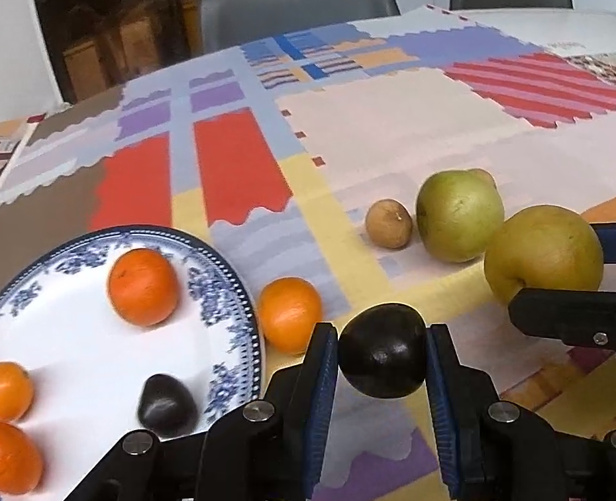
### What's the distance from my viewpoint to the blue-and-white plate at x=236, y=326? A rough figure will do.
Somewhere near 19 centimetres.

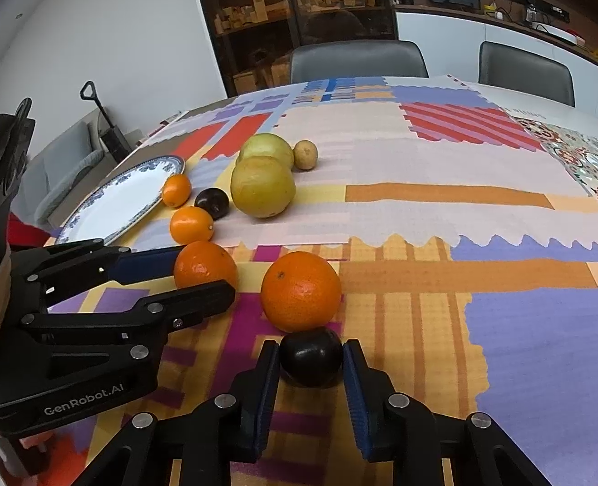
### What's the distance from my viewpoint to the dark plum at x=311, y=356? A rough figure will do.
Somewhere near 11 centimetres.

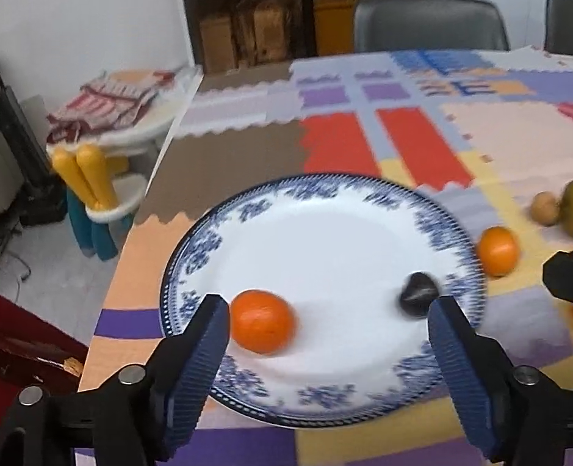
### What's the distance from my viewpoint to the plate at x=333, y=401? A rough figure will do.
Somewhere near 18 centimetres.

